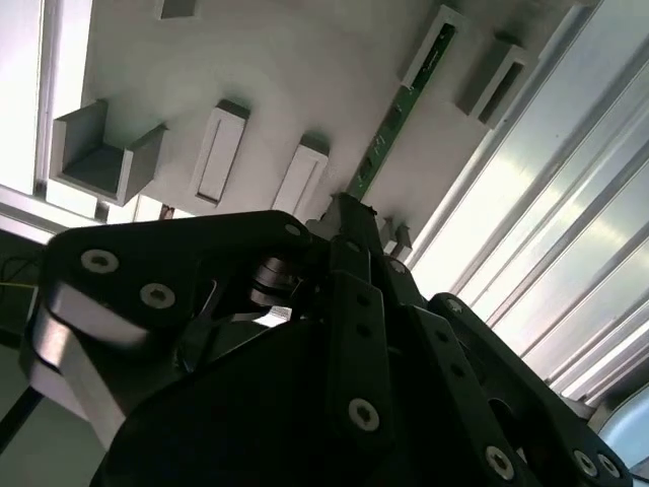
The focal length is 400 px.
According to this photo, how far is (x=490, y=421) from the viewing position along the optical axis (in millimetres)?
74

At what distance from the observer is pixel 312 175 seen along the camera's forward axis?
8.72 inches

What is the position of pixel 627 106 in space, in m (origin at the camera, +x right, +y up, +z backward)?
(0.162, 0.072, -0.212)

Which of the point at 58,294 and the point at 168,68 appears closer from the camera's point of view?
the point at 58,294

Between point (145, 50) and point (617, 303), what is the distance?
33.8 cm

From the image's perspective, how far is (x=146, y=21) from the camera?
194 mm

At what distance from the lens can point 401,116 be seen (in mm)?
197

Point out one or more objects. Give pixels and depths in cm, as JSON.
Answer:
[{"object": "green stick", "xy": [401, 107], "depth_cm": 19.8}]

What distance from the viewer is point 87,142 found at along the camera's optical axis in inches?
8.38

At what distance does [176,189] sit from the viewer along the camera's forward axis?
241 millimetres

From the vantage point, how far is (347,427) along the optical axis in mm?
61

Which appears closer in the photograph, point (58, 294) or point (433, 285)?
point (58, 294)

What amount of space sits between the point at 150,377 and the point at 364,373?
3.8 cm

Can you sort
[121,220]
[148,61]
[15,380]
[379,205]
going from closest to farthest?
[148,61], [379,205], [121,220], [15,380]

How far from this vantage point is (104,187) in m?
0.205

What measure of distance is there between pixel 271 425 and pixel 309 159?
0.554 feet

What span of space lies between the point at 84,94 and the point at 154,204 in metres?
0.073

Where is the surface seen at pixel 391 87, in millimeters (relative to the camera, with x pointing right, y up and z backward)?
(35, 78, -206)
